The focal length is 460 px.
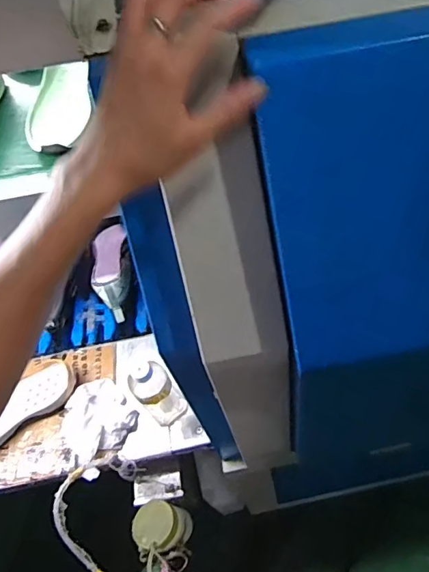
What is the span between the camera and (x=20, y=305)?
0.978 feet

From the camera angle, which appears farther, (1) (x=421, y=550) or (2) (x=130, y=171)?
(1) (x=421, y=550)

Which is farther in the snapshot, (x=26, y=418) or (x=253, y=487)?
(x=253, y=487)

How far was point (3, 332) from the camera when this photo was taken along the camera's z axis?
302mm

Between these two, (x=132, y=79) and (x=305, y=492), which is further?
(x=305, y=492)

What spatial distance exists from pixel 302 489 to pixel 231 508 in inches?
8.51

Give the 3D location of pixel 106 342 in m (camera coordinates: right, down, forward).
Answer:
(-0.217, 0.114, 0.962)

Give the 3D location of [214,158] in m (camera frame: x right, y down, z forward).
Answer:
(0.000, -0.101, 0.353)

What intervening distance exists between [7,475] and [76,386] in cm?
18.1

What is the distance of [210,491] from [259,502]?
5.35 inches

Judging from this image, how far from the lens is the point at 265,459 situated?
81.1 cm

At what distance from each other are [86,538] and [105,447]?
417mm

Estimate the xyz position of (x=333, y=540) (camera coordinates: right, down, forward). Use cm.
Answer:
(35.9, 75.5, 137.3)

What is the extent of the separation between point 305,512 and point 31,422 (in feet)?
2.979

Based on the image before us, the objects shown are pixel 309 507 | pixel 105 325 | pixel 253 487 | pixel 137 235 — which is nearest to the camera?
pixel 137 235

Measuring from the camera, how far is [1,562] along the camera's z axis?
1370 millimetres

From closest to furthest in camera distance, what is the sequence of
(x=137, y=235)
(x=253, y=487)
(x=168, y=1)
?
(x=168, y=1)
(x=137, y=235)
(x=253, y=487)

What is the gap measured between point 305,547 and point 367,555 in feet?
0.602

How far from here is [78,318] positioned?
1031mm

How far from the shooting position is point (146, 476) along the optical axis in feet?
2.789

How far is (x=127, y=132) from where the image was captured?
0.285m

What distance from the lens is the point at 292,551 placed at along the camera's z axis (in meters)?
1.382

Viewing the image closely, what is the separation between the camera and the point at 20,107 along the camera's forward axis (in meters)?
0.823
